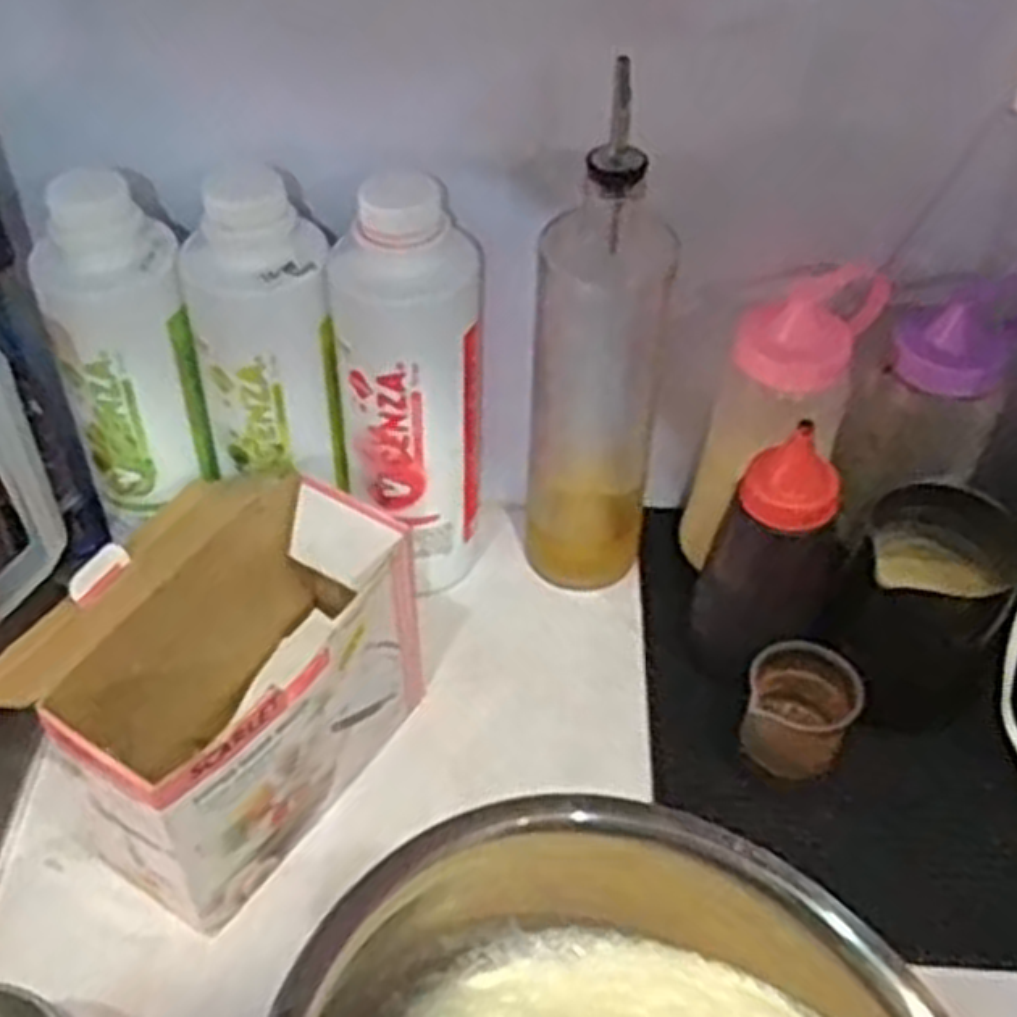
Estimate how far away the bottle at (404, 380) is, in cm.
67.7
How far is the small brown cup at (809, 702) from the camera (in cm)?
61.6
